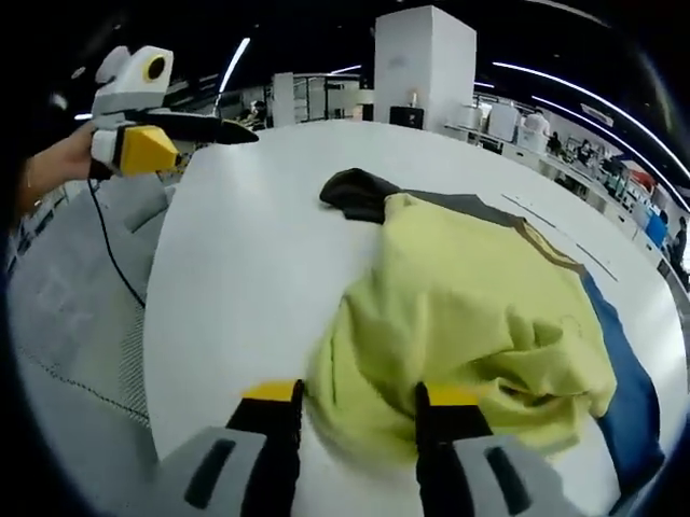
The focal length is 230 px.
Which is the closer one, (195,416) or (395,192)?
(195,416)

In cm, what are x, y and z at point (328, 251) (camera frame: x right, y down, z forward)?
(-2.6, -2.5, 21.2)

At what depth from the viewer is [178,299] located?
0.166m

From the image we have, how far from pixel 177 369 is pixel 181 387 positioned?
0.016m

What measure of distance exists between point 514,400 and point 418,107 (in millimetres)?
2881

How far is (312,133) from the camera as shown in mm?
835

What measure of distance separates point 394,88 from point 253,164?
2753 mm

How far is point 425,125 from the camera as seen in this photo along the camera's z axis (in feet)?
6.861

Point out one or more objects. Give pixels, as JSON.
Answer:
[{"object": "garment", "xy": [474, 312]}]

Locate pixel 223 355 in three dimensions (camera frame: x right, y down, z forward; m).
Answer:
(-0.091, 0.054, 0.131)

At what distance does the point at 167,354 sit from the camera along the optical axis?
12.5 centimetres

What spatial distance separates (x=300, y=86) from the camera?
424.9 cm

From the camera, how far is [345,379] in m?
0.121

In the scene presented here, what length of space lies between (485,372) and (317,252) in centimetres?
17.2

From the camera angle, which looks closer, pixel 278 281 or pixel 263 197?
pixel 278 281

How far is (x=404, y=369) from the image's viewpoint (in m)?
0.111

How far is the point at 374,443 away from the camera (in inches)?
3.70

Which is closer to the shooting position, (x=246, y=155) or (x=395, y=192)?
(x=395, y=192)
